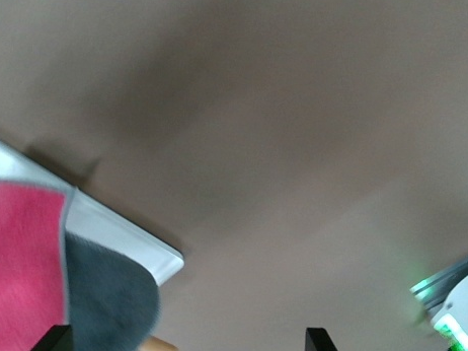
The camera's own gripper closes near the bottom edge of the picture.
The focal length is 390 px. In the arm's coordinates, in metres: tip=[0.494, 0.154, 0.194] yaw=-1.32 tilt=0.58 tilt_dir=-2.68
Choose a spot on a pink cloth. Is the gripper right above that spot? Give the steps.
Pink cloth: at (0, 295)
Spot straight below the gripper: (168, 109)
Offset right in the picture ≈ -0.119 m
Offset up in the picture ≈ -0.059 m
Picture right, in the arm's axes = (cos(yaw), sin(yaw)) = (cos(-1.32), sin(-1.32)) = (0.248, -0.969)
Picture up, in the arm's axes = (-sin(yaw), cos(yaw)) = (0.969, 0.248)
Move = offset right * picture right + offset up * picture up = -0.119 * (0.248, -0.969) + (-0.059) * (0.969, 0.248) = (-0.087, 0.101) m
Target = tip + move = (0.494, 0.154) + (-0.087, 0.101) = (0.407, 0.255) m
Length of the move = sqrt((-0.087)^2 + 0.101^2) = 0.133 m
Lined up (within 0.02 m)? 0.133 >= 0.02, so no
